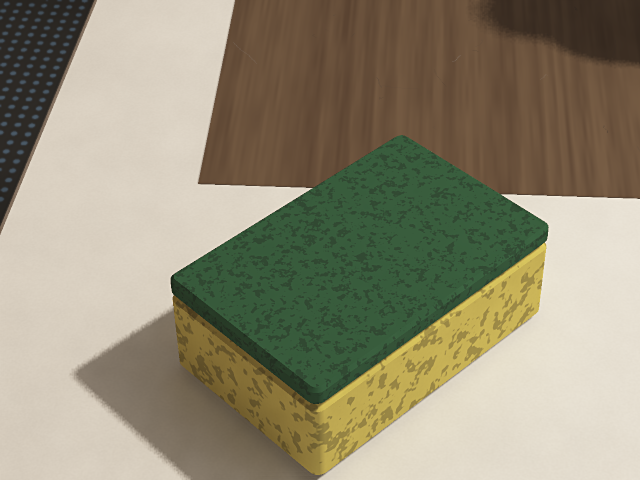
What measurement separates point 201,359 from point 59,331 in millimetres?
50

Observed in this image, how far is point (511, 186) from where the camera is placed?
46.5 cm

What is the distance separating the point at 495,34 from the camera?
52.8 centimetres

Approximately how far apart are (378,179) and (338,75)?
0.10 meters

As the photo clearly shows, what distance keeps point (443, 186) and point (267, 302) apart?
67 millimetres

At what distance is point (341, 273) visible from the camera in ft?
1.27

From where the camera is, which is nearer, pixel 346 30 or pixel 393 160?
pixel 393 160

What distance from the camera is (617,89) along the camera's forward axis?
503 mm

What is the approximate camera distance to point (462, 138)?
0.48 m

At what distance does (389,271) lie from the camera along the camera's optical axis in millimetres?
388

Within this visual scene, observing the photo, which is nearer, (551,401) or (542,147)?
(551,401)

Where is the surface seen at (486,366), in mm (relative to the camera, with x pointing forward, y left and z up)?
(409, -46, -35)

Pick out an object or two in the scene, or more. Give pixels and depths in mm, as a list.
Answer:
- sponge (358, 299): 380 mm

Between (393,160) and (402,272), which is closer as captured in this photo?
(402,272)

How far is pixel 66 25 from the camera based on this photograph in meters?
2.21

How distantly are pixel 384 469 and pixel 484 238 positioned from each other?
68mm

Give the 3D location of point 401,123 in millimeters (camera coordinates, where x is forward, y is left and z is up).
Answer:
(490, -27, 39)

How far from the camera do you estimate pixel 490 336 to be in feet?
1.34
